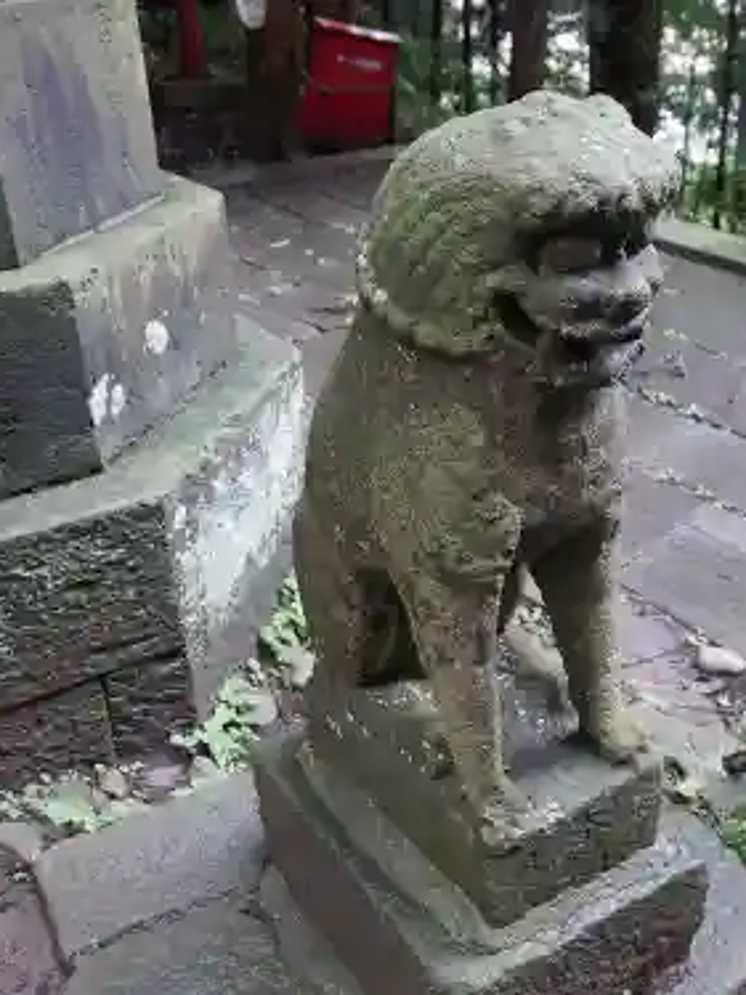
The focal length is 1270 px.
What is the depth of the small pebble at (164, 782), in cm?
280.7
